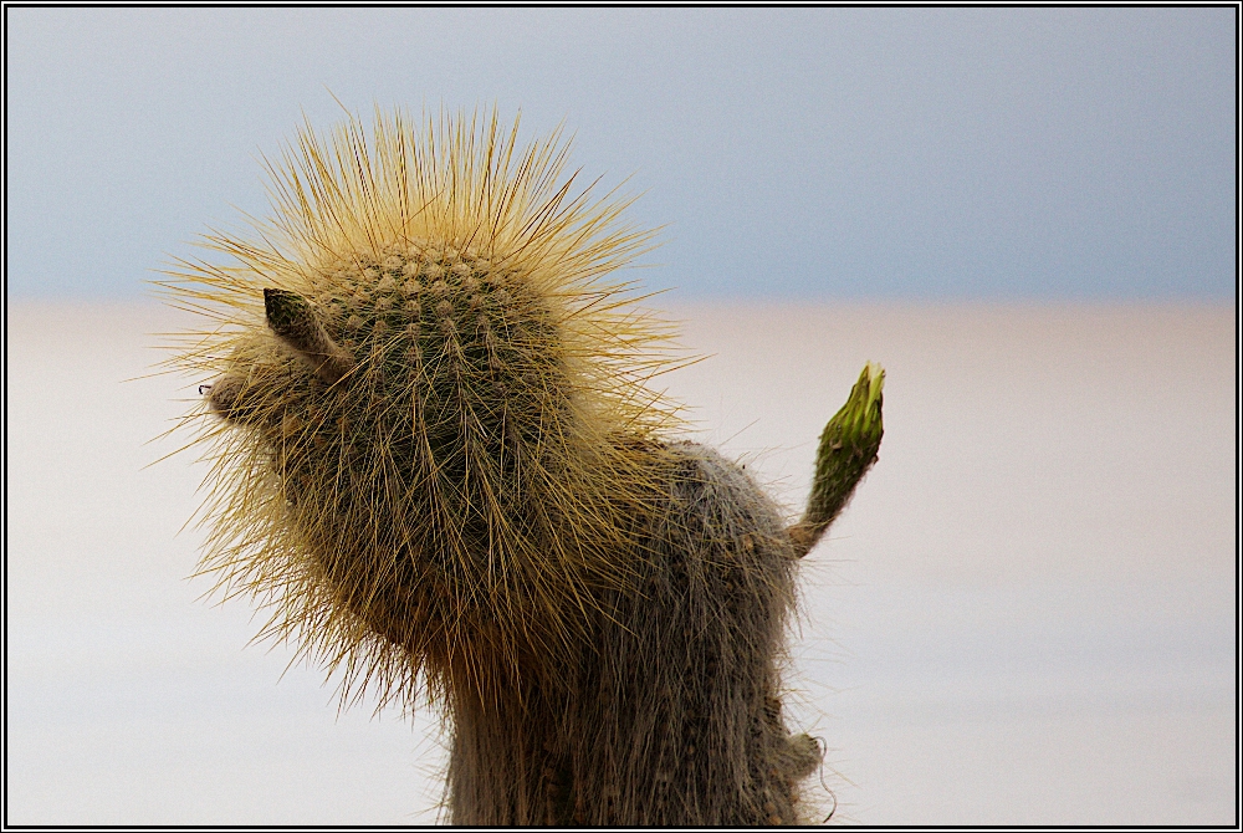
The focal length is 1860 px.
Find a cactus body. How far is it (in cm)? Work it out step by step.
Position in the image: (499, 483)
Edge pixels: (275, 169), (742, 821)
Size in pixels = √((742 - 275)² + (821 - 169)²) = 802 px
True size ≈ 45.0 cm
Depth = focal length × true size / size in pixels = 1860 × 45.0 / 802 = 104.4 cm
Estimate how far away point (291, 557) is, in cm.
103.8
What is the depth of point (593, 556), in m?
1.05
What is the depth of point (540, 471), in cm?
100.7
